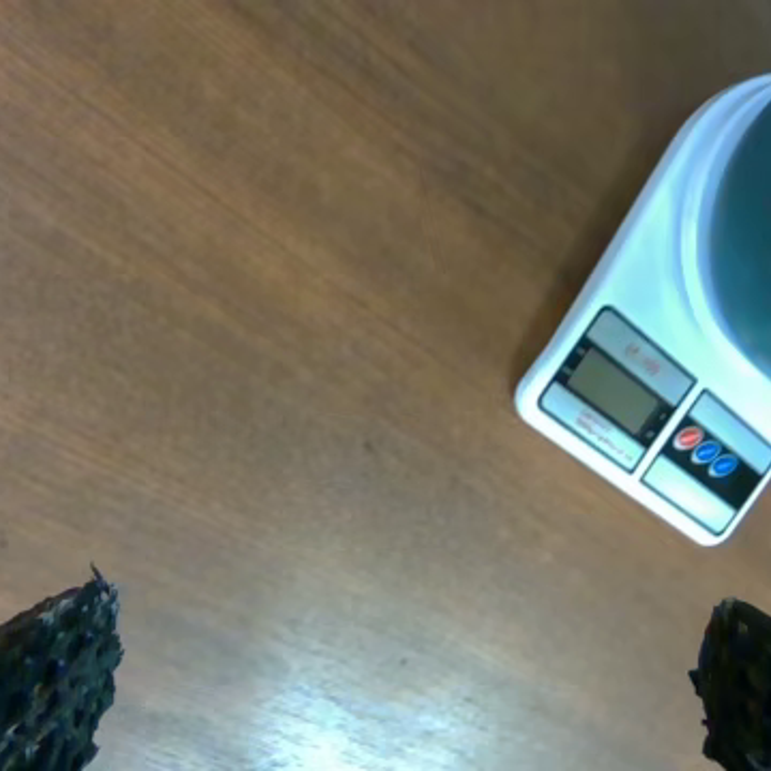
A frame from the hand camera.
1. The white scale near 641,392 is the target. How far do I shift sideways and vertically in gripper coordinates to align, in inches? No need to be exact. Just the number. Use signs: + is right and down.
[+4, +3]
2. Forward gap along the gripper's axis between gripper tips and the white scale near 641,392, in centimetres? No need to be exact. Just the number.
22
